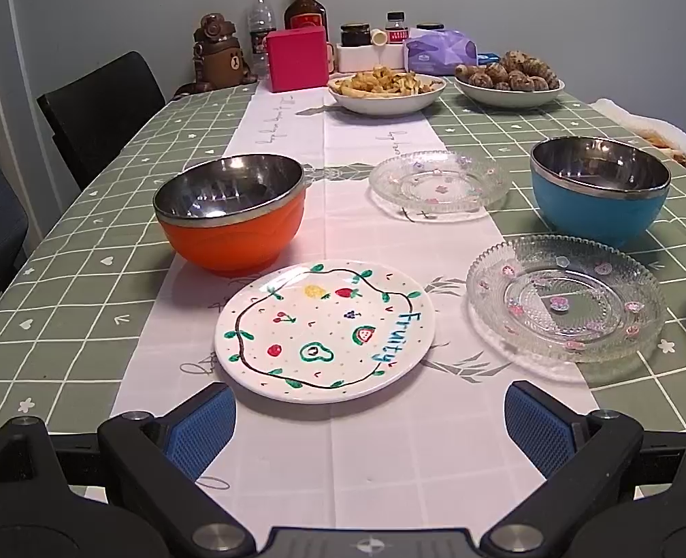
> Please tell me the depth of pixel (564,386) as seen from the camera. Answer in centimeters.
28.6
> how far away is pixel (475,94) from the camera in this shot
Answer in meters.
0.769
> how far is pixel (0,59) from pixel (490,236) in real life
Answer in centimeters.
138.1
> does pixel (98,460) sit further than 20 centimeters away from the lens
no
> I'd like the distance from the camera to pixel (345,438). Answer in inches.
10.8
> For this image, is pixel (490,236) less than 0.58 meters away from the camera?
yes
